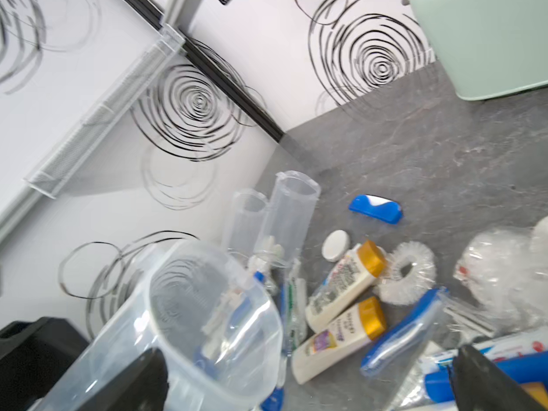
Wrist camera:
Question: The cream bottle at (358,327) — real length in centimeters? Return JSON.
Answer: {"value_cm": 12.0}

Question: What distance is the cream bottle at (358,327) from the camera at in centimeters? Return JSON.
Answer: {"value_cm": 30.1}

